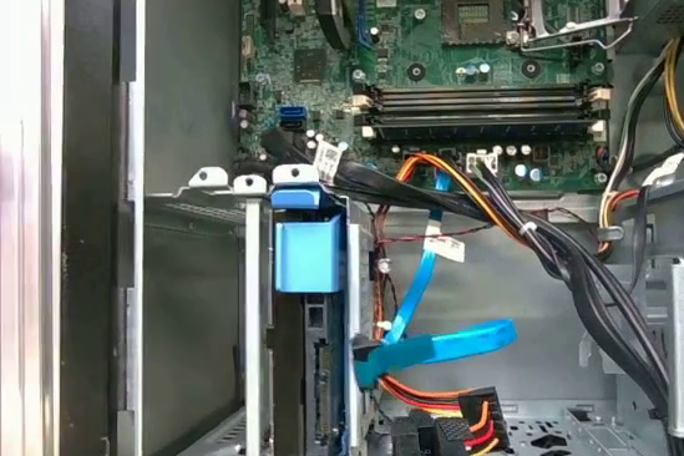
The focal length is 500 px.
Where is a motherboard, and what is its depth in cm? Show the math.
Pixel: (383, 50)
Opposite edges: (242, 70), (609, 70)
Span in pixels = 609 - 242 = 367 px
Real span ~ 24.3 cm
Depth = focal length * real span / span in pixels = 500 * 24.3 / 367 = 33.1 cm
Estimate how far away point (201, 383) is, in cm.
26.7
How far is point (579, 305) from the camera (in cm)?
22.4
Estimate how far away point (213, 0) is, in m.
0.29
